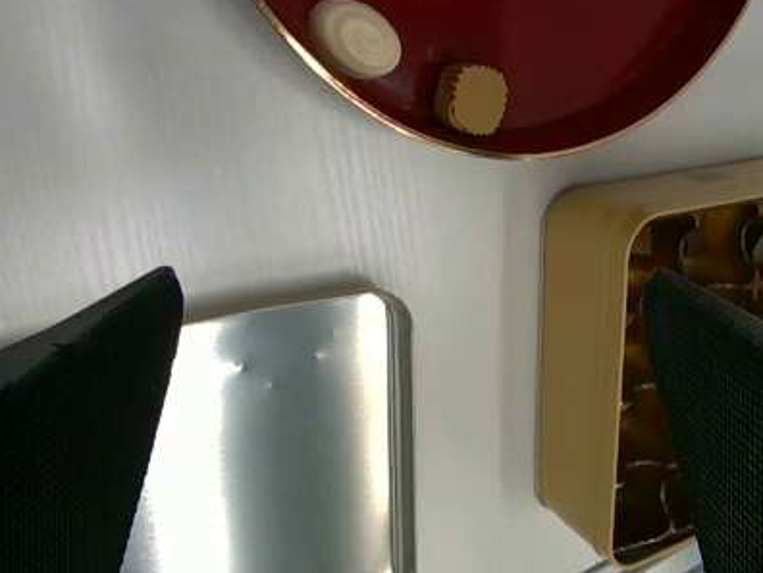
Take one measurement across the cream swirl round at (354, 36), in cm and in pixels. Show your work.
Real size ~ 3.8 cm
Endpoints: (319, 1), (390, 72)
Size in pixels = sqrt((390 - 319)**2 + (72 - 1)**2) = 100 px
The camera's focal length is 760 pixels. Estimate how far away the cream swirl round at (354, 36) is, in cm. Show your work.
Depth = focal length * real size / size in pixels = 760 * 3.8 / 100 = 28.9 cm
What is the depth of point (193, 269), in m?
0.288
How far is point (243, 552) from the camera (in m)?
0.320
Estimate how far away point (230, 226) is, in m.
0.292
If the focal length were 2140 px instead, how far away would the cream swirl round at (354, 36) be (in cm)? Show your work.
Depth = focal length * real size / size in pixels = 2140 * 3.8 / 100 = 81.3 cm
